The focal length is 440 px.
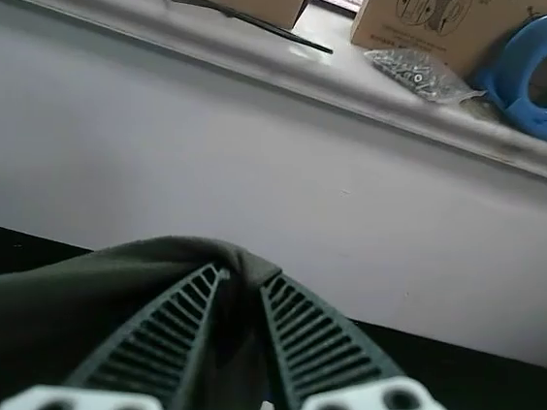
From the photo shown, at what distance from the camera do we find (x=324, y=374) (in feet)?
0.287

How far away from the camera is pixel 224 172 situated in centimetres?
45.0

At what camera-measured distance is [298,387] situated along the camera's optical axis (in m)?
0.085

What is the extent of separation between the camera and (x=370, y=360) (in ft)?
0.299

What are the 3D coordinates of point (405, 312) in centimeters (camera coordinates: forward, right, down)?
(54.6, 16.0, 13.0)

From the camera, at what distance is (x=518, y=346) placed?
576mm

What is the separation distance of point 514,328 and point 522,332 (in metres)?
0.015

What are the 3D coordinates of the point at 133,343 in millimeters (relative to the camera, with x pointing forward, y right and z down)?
(91, -29, 29)

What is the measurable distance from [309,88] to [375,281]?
0.255 metres

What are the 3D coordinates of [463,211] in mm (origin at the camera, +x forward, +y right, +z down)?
(464, 196, 7)

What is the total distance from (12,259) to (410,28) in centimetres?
44.0

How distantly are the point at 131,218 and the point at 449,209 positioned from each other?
340 mm

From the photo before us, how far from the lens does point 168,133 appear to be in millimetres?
424

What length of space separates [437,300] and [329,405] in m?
0.501

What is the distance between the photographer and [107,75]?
1.275 feet

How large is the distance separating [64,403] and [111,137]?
15.27 inches

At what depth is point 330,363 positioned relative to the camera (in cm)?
9.0

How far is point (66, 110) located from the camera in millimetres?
410
